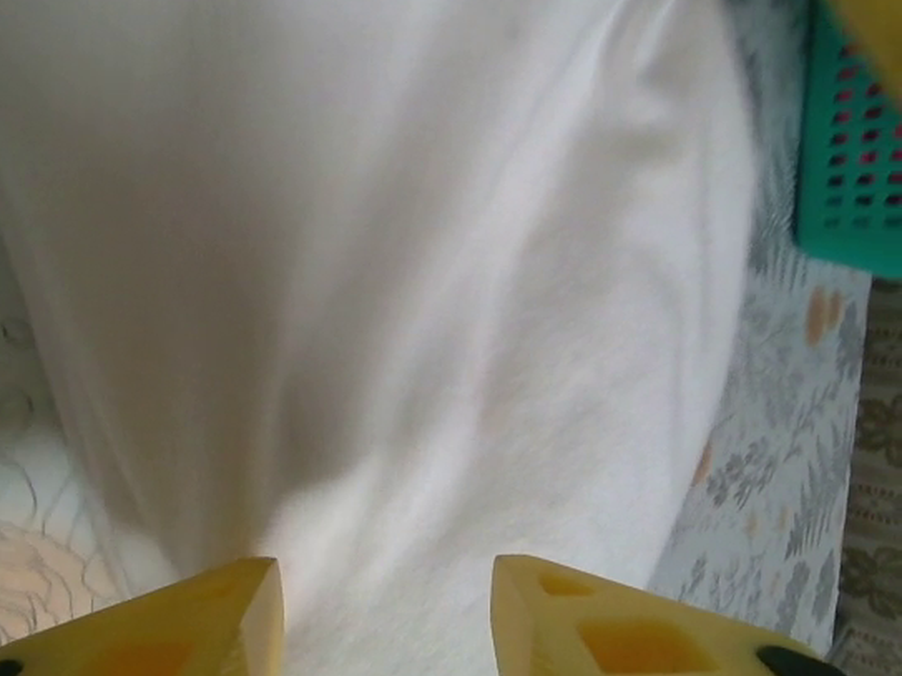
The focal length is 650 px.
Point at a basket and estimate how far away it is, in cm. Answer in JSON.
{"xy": [848, 213], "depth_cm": 33.3}
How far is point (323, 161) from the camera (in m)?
0.14
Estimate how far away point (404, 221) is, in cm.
15.7
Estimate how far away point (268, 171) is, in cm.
13.2
